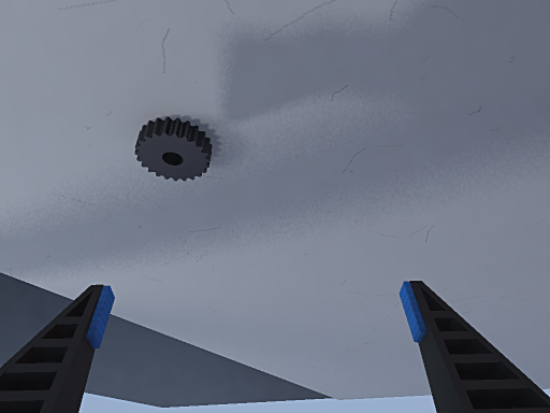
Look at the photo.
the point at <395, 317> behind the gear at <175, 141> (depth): 0.19 metres.
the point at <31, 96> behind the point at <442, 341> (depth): 0.04 metres.
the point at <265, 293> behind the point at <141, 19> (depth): 0.18 metres.
